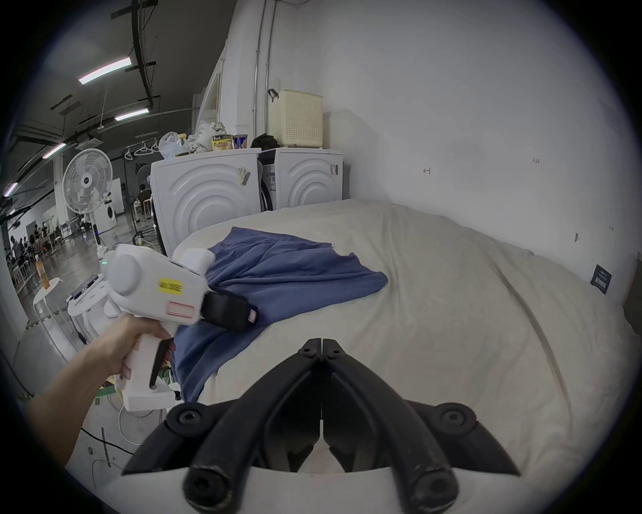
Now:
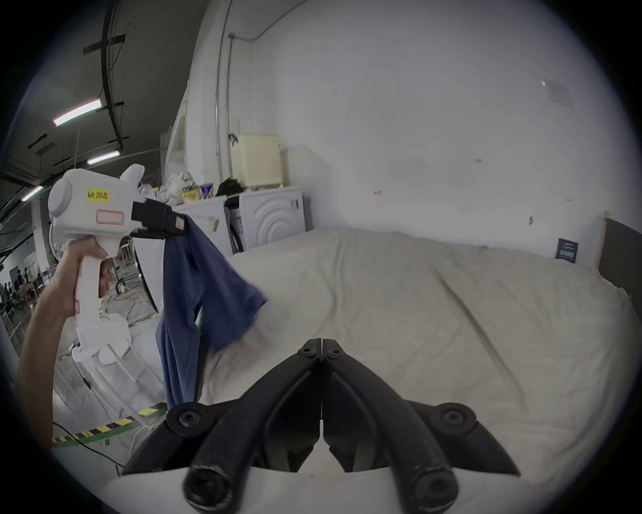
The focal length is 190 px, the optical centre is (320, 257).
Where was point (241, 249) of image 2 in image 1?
[270, 207]
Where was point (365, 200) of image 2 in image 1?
[412, 177]
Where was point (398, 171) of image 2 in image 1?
[452, 151]
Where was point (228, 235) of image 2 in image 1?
[258, 191]
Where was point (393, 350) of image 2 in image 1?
[469, 354]
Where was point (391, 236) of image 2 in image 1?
[438, 219]
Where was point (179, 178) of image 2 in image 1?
[210, 127]
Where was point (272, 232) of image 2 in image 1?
[307, 195]
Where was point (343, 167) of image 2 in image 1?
[392, 138]
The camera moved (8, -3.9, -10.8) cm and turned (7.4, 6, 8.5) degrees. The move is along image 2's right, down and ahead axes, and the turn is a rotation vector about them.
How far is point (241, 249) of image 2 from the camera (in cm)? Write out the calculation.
Match in image 1: (270, 207)
Lens distortion: small
Without the rotation = (270, 207) rotated by (-7.4, -6, -8.5) degrees = (244, 241)
Parallax in y = 241 - 249 = -8 px, too small to triangulate
Depth by eye ~ 119.9 cm
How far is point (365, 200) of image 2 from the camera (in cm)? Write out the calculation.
Match in image 1: (412, 177)
Lens distortion: too large to triangulate
Depth by eye ~ 126.0 cm
